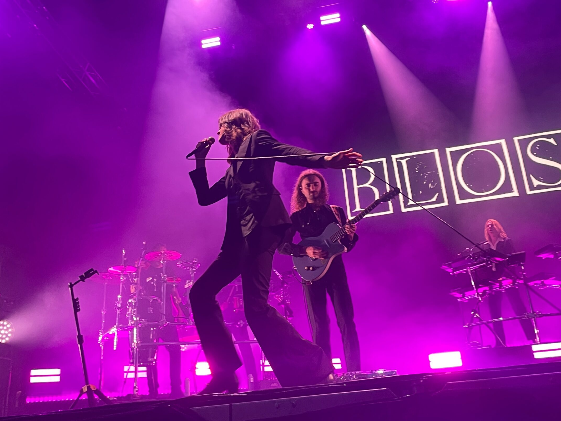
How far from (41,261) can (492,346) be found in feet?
24.3

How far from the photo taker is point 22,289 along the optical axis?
7645mm

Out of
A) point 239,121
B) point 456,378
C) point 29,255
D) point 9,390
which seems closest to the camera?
point 456,378

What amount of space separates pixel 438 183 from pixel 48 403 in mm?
7323

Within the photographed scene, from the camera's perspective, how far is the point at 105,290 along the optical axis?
8081 millimetres

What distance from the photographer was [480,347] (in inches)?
224

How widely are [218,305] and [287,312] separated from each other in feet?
13.9

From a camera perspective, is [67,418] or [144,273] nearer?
[67,418]

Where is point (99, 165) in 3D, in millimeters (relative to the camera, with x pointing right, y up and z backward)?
(-3405, 839, -8545)

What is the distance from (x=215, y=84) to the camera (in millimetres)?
9703

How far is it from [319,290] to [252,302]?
155cm

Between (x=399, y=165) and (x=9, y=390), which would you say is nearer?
(x=9, y=390)

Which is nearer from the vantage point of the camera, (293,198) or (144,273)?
(293,198)

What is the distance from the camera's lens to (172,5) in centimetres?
842

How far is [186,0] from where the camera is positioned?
27.8 feet

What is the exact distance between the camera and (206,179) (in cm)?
305

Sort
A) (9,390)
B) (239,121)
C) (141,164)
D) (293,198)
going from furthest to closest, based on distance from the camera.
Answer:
(141,164) > (9,390) > (293,198) > (239,121)

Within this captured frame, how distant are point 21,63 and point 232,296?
488cm

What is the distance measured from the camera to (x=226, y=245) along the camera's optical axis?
2822 millimetres

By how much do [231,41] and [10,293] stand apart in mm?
6163

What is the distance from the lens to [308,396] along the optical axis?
173 cm

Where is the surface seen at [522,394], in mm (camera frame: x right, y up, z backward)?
(816, -620, -1512)

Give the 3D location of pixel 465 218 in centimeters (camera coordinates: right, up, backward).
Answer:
(346, -15, -842)
